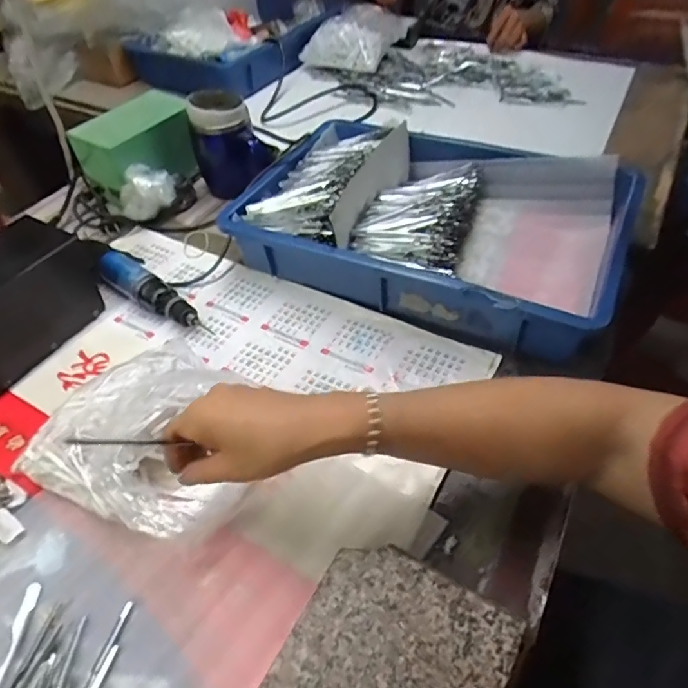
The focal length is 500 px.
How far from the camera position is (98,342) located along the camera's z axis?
566 millimetres

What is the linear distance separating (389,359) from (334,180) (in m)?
0.240

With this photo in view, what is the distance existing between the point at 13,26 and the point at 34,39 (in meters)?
0.051

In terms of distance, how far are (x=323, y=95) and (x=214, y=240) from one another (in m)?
0.494

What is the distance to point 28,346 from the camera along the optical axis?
21.17 inches

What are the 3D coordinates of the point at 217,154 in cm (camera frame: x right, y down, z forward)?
(-18.0, -26.9, 70.7)

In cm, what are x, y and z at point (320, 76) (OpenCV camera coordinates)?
(-5.2, -58.7, 109.2)

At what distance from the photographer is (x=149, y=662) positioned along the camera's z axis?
35.1 cm

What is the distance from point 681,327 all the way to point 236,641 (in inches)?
48.02

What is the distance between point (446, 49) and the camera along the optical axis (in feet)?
3.761

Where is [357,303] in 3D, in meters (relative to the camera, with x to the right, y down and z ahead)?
(0.016, -0.048, 0.577)

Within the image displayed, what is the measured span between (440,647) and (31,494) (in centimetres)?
36.9

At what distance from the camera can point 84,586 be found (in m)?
0.388

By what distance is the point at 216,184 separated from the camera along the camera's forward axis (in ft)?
2.425

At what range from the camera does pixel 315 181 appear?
62.5cm

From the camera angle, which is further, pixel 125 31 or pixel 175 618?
pixel 125 31

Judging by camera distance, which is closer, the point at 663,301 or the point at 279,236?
the point at 279,236

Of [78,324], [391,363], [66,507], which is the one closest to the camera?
[66,507]

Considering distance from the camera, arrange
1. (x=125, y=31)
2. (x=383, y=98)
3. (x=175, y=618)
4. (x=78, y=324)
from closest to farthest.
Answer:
(x=175, y=618) < (x=78, y=324) < (x=383, y=98) < (x=125, y=31)

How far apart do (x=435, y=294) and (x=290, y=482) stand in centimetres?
23.2

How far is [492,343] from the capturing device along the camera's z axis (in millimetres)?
517

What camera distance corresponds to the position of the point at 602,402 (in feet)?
1.042

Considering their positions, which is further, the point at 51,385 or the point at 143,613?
the point at 51,385
